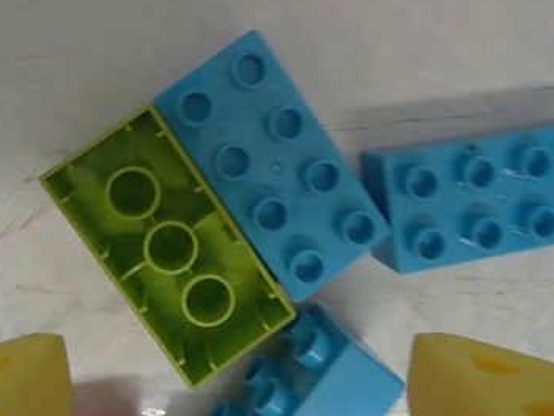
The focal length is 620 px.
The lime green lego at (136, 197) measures 3.1 centimetres across.
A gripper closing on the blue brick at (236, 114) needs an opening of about 3.2 centimetres.
